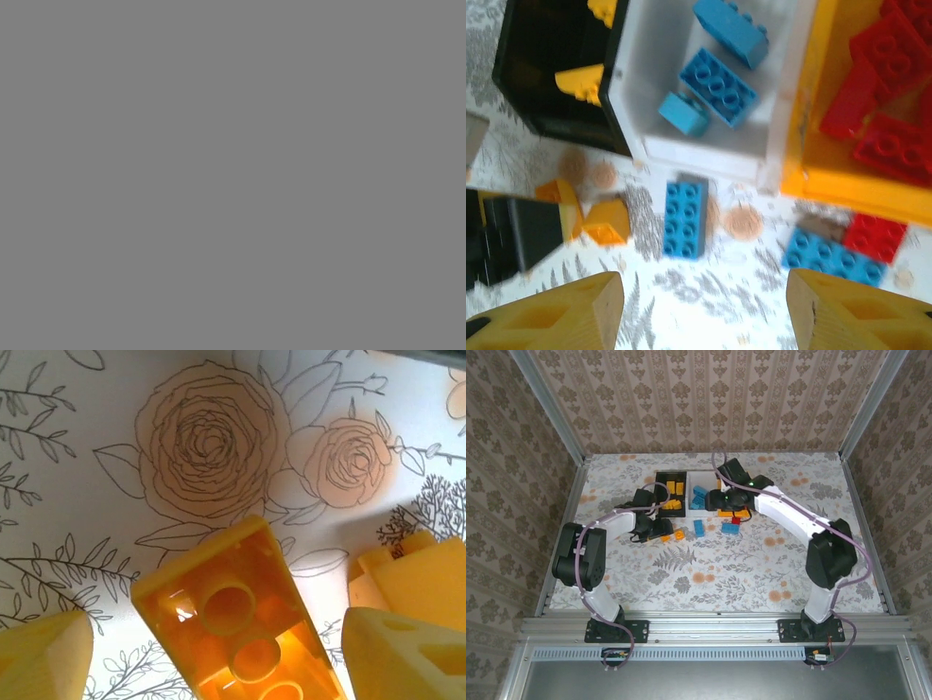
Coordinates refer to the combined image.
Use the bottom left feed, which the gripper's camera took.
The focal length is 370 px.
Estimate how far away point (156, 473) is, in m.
0.091
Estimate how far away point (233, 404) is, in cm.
9.2
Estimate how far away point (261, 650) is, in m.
0.087
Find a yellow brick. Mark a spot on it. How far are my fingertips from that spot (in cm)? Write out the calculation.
Where the fingertips would meet: pixel (217, 625), depth: about 9.4 cm
Yellow brick: pixel (235, 627), depth: about 8.1 cm
Forward = object depth - fingertip depth = 8.1 - 9.4 = -1.3 cm
Right of the fingertips: about 0.4 cm
Down from the fingertips: about -0.4 cm
Total distance = sqrt(forward^2 + right^2 + down^2) = sqrt((-1.3)^2 + 0.4^2 + (-0.4)^2) = 1.4 cm
